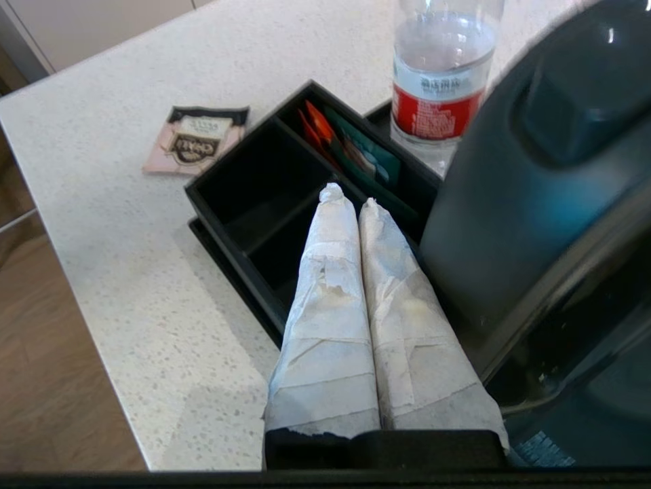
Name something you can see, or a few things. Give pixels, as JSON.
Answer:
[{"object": "kettle", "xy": [561, 170]}]

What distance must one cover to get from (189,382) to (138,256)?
12.3 centimetres

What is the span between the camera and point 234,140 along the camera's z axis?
0.423m

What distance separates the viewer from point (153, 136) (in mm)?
446

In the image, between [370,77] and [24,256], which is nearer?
[370,77]

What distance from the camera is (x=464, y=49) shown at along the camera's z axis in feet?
0.887

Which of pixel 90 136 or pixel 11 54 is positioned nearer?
pixel 90 136

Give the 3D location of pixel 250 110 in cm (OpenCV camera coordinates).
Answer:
(-7.7, -13.9, 44.9)

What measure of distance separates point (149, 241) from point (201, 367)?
0.128m

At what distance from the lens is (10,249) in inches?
55.44

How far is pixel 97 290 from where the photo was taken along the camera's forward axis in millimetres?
342

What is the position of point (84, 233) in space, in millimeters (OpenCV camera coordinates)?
(-212, -9, 378)

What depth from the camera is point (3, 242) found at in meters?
1.426

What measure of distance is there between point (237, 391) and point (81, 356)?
1.096 metres

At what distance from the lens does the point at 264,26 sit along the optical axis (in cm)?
53.9

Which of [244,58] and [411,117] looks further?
[244,58]

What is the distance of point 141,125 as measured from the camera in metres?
0.459

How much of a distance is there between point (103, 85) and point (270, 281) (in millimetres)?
370
